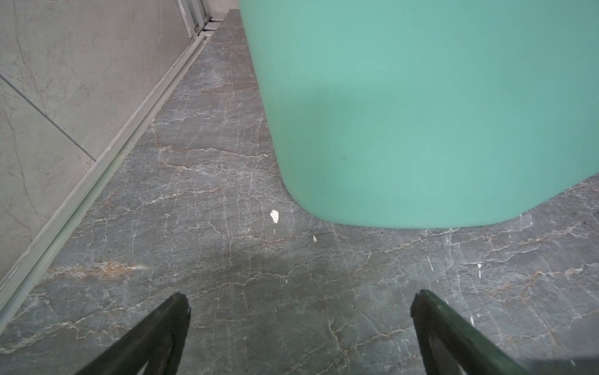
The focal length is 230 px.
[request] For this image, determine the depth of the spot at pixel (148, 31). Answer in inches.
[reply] 12.6 inches
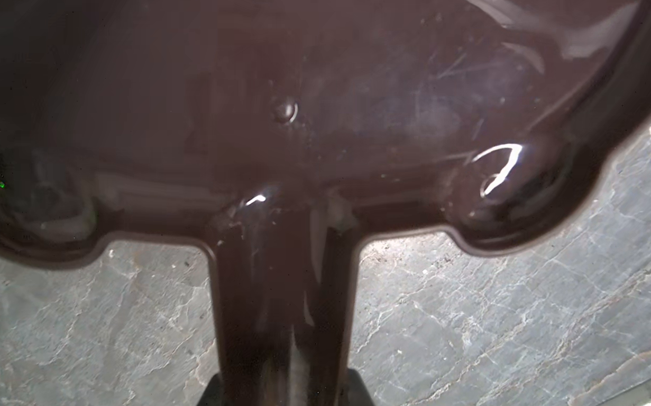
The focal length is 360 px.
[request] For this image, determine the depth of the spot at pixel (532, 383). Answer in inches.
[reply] 8.9 inches
